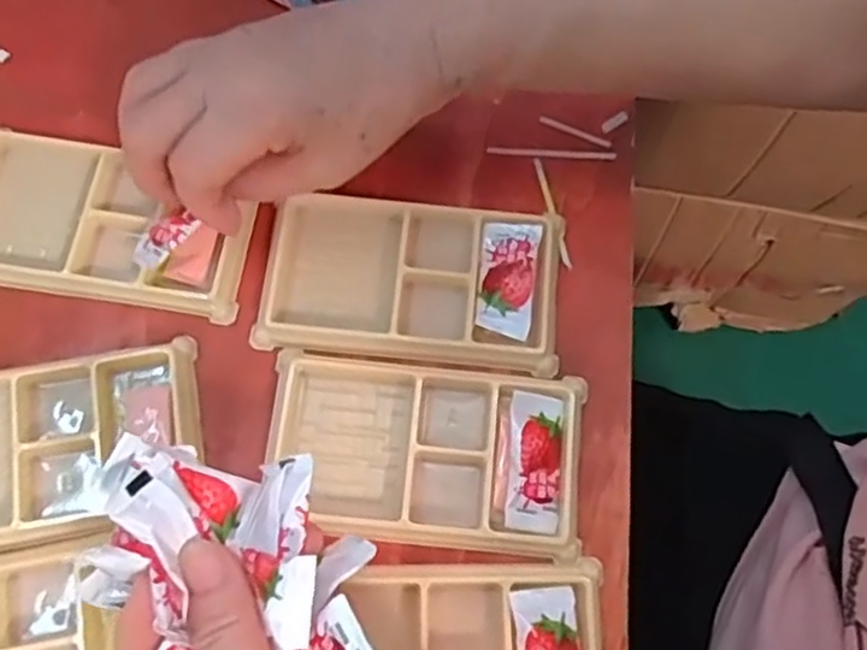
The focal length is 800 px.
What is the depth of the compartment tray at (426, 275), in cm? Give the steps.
Opposite edges: (266, 265), (556, 294)
True size ≈ 13.6 cm
Apparent size = √((556 - 266)² + (294 - 265)²) = 291 px
Distance from the camera = focal length · true size / apparent size = 800 · 13.6 / 291 = 37.4 cm
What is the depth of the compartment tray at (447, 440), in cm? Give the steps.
Opposite edges: (268, 438), (578, 469)
True size ≈ 13.5 cm
Apparent size = √((578 - 268)² + (469 - 438)²) = 312 px
Distance from the camera = focal length · true size / apparent size = 800 · 13.5 / 312 = 34.6 cm
